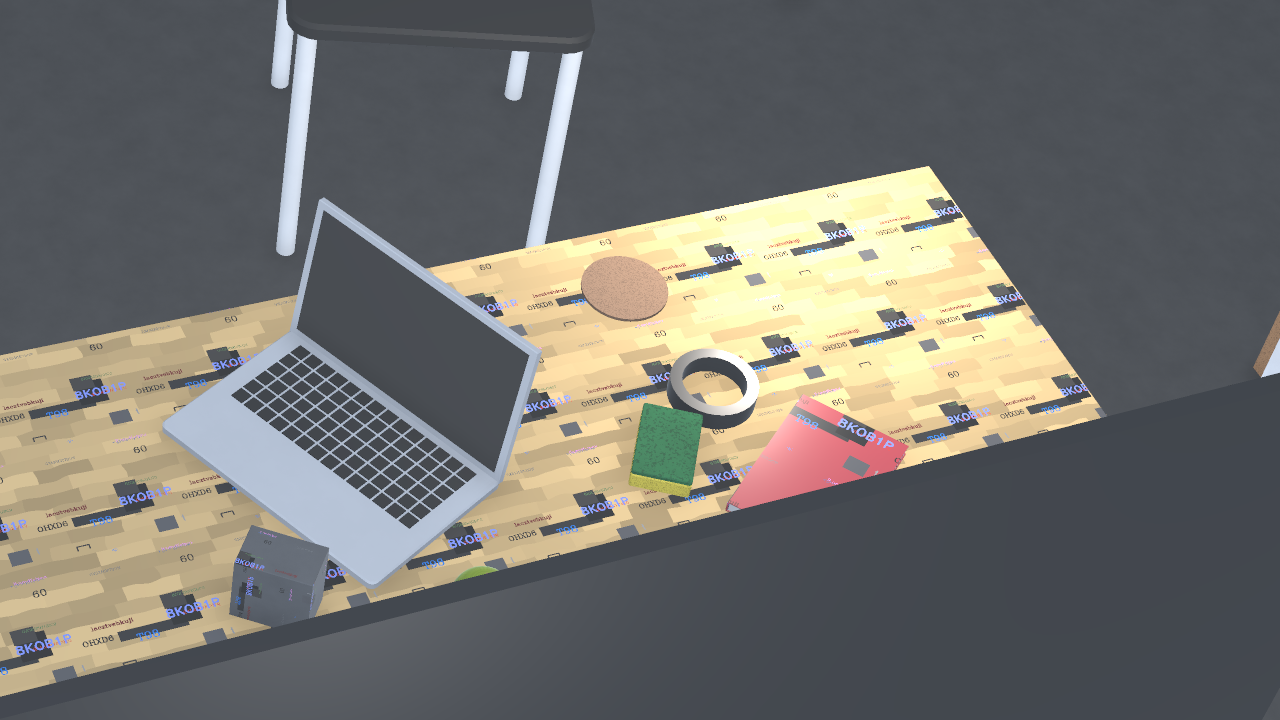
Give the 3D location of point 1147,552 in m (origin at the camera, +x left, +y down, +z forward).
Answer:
(-0.498, 0.189, 2.738)

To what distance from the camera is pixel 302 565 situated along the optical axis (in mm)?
2831

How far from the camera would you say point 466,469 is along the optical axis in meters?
3.053

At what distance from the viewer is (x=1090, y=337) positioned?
4.398 meters

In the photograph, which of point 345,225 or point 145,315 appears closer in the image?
point 345,225

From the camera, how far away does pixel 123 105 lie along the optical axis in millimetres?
4394

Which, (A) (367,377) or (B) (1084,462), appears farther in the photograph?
(A) (367,377)

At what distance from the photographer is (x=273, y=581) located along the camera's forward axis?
2825 millimetres

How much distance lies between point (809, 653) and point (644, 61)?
222.7 cm

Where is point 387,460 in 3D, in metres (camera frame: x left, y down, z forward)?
(0.276, 0.110, 3.044)

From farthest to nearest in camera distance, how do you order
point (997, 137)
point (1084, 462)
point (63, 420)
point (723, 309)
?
point (997, 137)
point (723, 309)
point (63, 420)
point (1084, 462)

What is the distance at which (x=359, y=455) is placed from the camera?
3042 mm

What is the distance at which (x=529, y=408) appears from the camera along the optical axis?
123.93 inches

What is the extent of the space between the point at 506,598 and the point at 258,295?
193.0cm

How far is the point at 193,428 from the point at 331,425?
0.150m

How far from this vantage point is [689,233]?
11.117 feet

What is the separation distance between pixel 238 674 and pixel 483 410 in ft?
2.721
